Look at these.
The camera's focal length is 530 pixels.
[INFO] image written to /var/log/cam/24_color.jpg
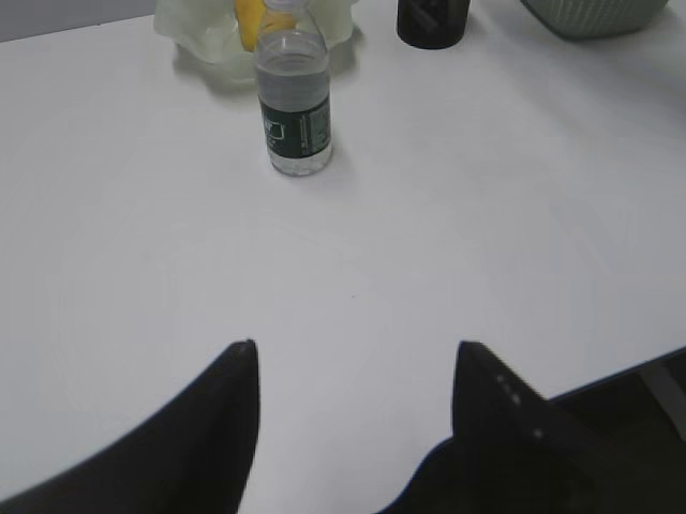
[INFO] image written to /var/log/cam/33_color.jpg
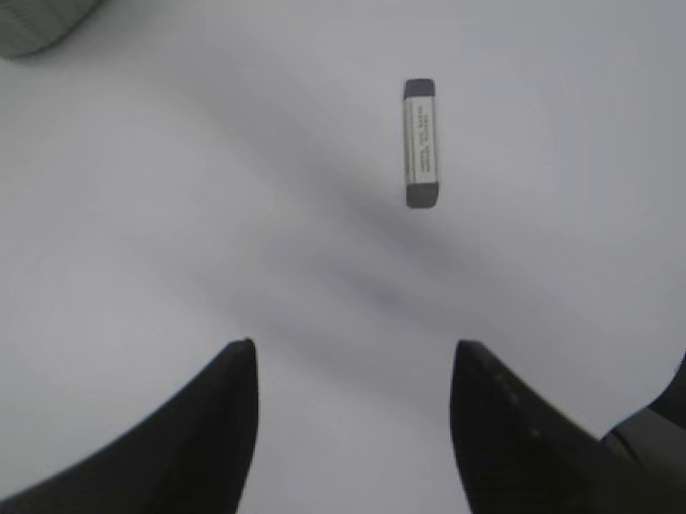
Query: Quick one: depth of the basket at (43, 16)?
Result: 22.8cm
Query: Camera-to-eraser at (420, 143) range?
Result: 27.2cm
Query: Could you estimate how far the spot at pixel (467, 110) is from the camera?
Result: 28.1cm
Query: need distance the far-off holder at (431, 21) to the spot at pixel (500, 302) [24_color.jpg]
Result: 32.9cm
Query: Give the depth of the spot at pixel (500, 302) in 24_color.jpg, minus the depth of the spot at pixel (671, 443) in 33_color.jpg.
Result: 11.2cm
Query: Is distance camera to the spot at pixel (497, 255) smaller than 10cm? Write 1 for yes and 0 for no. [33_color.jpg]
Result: 0
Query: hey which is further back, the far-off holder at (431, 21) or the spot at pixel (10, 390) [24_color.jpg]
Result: the far-off holder at (431, 21)
